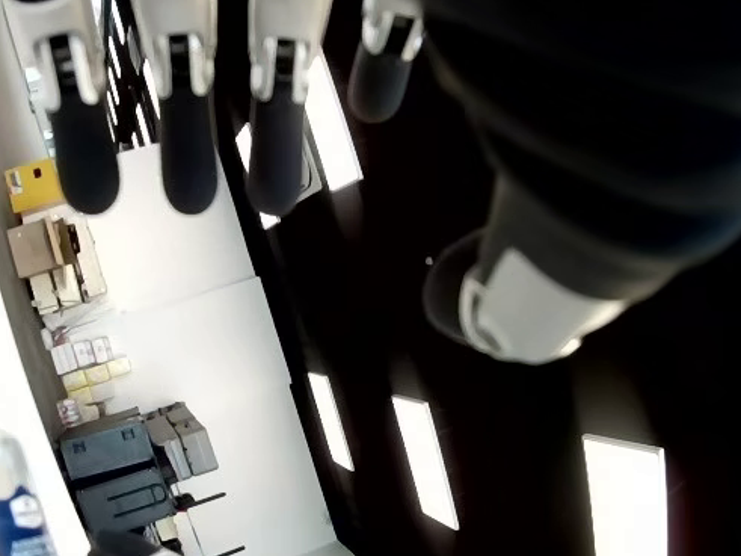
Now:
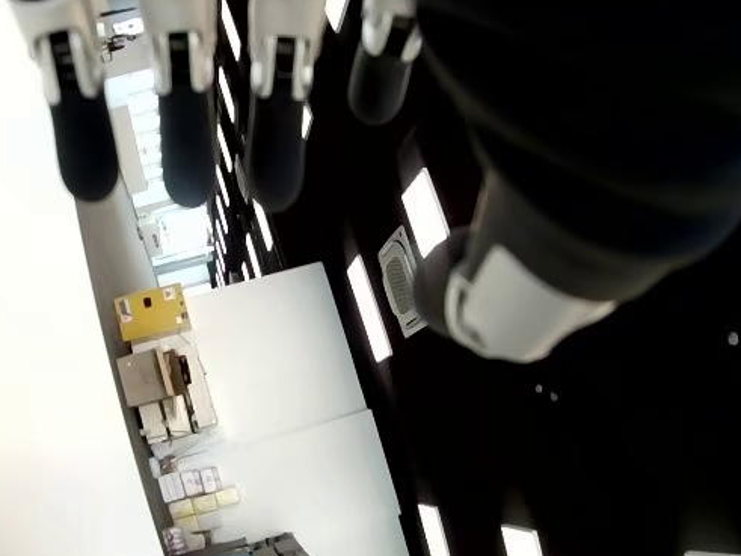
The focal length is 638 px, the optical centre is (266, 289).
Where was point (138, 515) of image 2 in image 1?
[1, 336]
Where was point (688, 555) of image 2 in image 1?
[586, 438]
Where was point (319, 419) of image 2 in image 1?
[207, 286]
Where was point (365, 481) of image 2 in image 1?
[255, 349]
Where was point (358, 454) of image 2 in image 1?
[247, 321]
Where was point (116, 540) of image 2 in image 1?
out of view
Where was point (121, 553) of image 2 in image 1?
out of view
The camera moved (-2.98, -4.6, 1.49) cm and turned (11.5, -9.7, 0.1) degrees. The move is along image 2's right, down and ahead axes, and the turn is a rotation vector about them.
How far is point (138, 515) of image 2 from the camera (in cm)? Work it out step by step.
Match in image 1: (1, 336)
Lens distortion: too large to triangulate
Estimated depth ≈ 48.4 cm
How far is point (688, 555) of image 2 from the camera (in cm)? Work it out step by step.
Match in image 1: (586, 438)
Lens distortion: too large to triangulate
Estimated depth ≈ 212.3 cm
